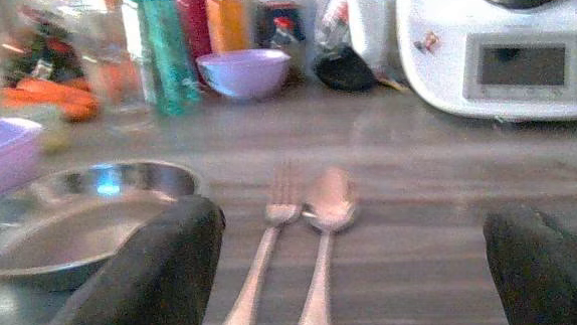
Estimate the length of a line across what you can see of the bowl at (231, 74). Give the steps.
True size ≈ 13.5 cm
Endpoints: (201, 74), (286, 74)
Size in pixels = 286 − 201 = 85 px
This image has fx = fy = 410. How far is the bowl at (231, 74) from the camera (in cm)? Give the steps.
Distance from the camera = focal length × true size ÷ size in pixels = 410 × 13.5 ÷ 85 = 65.1 cm
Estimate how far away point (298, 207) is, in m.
0.315
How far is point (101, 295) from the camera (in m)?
0.061
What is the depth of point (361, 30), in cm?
67.4
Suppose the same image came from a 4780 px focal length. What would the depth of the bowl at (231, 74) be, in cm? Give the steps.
Distance from the camera = focal length × true size ÷ size in pixels = 4780 × 13.5 ÷ 85 = 759.2 cm
